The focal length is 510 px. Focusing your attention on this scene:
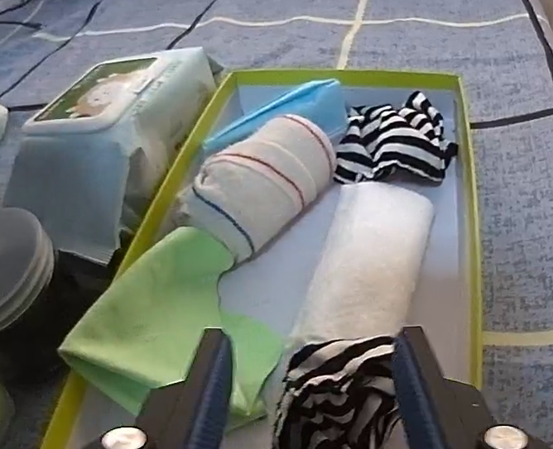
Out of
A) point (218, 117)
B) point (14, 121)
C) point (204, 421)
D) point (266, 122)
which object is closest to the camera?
point (204, 421)

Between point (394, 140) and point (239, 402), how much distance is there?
0.147m

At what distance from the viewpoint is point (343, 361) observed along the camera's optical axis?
0.529 ft

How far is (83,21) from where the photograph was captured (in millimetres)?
551

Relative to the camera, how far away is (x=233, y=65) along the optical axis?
15.76 inches

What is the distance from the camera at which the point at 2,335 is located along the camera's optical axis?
197 millimetres

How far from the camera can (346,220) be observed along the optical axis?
23.7 cm

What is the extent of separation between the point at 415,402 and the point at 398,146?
175 mm

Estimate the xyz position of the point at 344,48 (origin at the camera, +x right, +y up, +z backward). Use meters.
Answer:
(0.054, 0.142, -0.393)

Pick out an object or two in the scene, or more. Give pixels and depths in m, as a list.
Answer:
- green cloth (161, 318): 0.217 m
- black-and-white striped sock (335, 417): 0.155 m
- white towel roll (377, 252): 0.219 m
- green-rimmed box (464, 227): 0.225 m

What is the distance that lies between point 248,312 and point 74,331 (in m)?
0.081

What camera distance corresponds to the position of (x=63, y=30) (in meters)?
0.551

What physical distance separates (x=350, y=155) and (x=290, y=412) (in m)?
0.154

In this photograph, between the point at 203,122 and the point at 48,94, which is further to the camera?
the point at 48,94

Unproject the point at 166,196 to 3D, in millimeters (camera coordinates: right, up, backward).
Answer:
(-57, 14, -262)

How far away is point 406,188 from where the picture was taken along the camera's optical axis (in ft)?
0.829

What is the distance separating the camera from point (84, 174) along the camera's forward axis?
0.241m

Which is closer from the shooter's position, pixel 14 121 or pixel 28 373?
pixel 28 373
